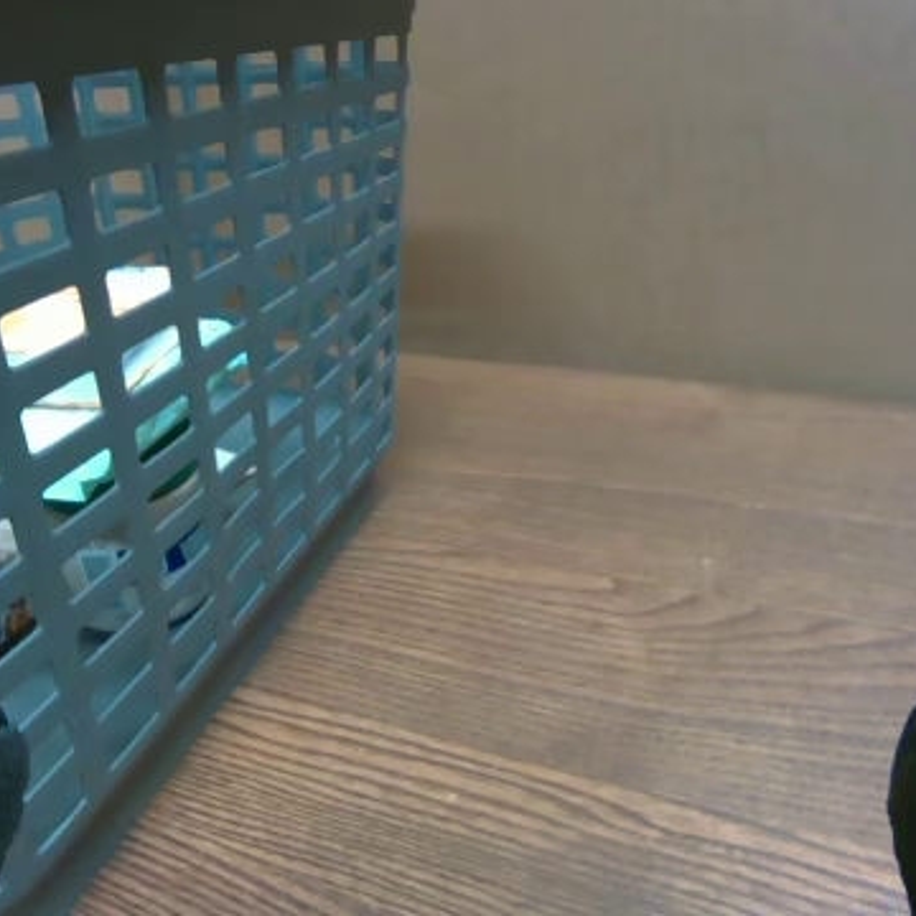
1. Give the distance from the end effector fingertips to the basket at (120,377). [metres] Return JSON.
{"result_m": 0.170}
